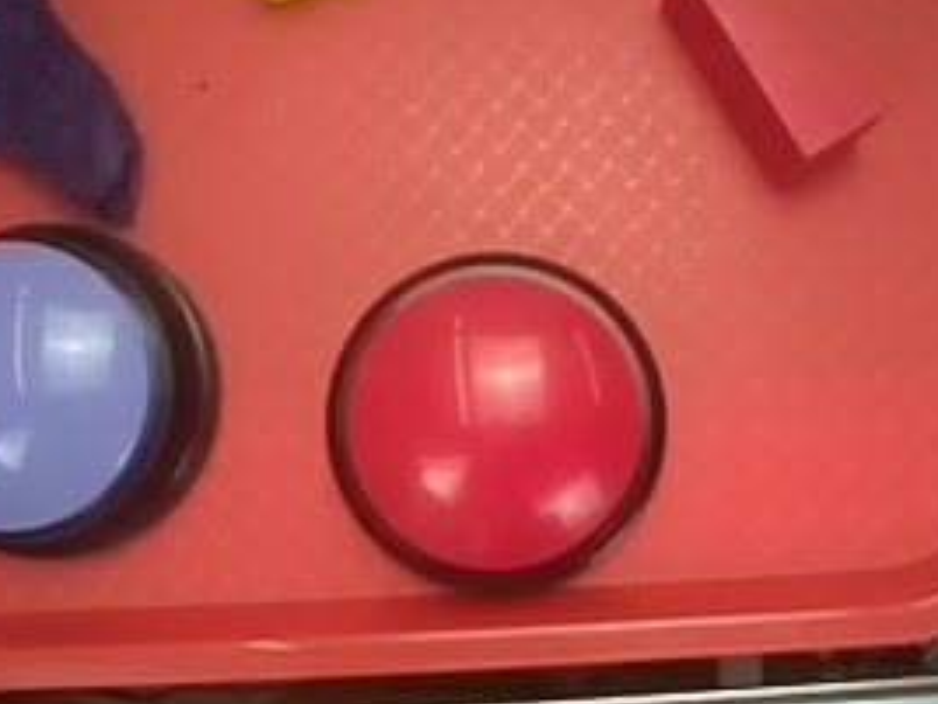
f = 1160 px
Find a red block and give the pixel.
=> (768,68)
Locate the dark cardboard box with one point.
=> There isn't a dark cardboard box in this view.
